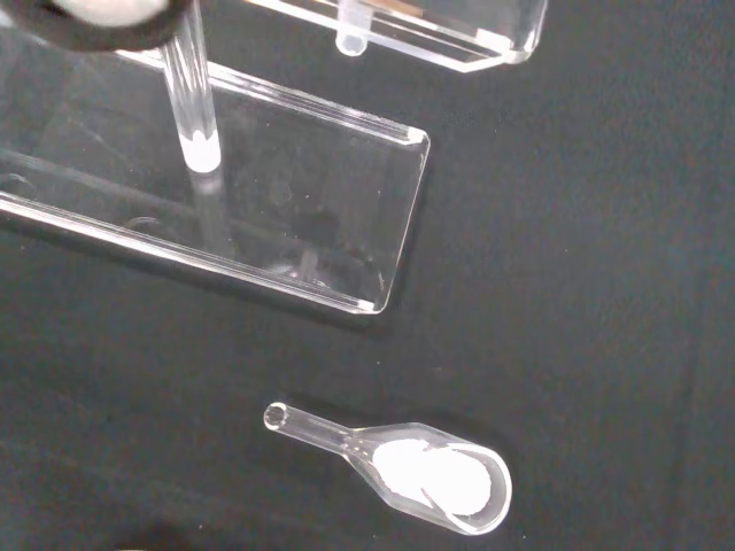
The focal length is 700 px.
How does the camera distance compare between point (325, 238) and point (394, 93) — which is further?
point (394, 93)

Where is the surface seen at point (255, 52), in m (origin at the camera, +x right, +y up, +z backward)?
(-0.058, 0.113, -0.353)

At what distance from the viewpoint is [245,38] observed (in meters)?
0.354

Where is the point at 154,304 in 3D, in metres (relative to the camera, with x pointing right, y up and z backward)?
(-0.095, -0.012, -0.308)

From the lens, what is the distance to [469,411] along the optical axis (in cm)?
31.5

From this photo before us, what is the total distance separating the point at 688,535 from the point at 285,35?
0.304 metres

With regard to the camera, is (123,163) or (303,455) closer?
(303,455)

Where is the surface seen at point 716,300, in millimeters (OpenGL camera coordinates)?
(171, -12, -351)

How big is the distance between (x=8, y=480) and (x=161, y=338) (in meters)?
0.079

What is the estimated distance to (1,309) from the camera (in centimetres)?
29.8

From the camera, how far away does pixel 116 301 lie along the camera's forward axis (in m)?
0.306

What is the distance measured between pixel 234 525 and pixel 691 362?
0.223m

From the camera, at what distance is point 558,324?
334 mm

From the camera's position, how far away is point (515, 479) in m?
0.310

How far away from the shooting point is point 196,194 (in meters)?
0.325

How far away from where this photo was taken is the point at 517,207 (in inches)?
13.75

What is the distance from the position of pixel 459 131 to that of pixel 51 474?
0.242 meters

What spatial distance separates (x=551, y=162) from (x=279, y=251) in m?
0.147

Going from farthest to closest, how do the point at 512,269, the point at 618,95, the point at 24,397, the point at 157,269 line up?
the point at 618,95, the point at 512,269, the point at 157,269, the point at 24,397

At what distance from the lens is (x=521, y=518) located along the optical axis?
1.002ft

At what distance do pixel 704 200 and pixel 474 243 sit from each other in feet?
0.417

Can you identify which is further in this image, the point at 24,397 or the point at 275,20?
the point at 275,20

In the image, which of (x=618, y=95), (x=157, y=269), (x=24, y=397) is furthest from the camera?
(x=618, y=95)
